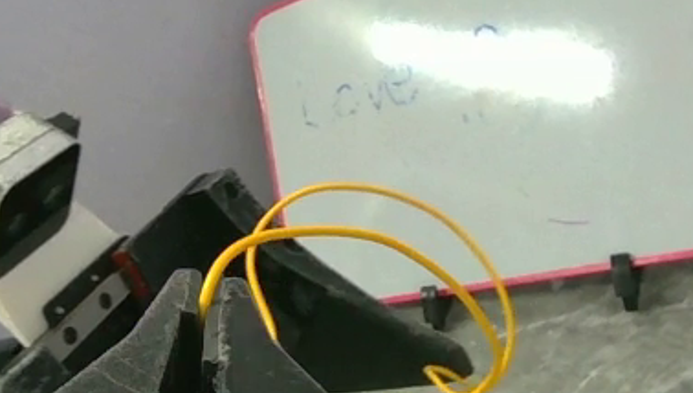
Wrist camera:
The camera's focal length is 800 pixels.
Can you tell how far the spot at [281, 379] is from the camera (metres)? That's 0.094 m.
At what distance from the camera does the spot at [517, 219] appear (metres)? The depth is 0.646 m.
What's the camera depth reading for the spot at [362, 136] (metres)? It's roughly 0.720 m from the lens.
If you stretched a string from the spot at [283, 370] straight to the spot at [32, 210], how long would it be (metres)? Around 0.178 m, point to point.
